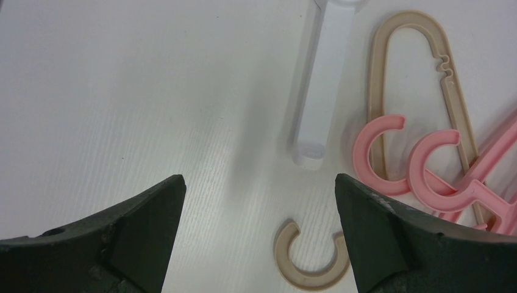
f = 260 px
> fingertips to the tan hook at (318,281) under 40 centimeters? True or false?
True.
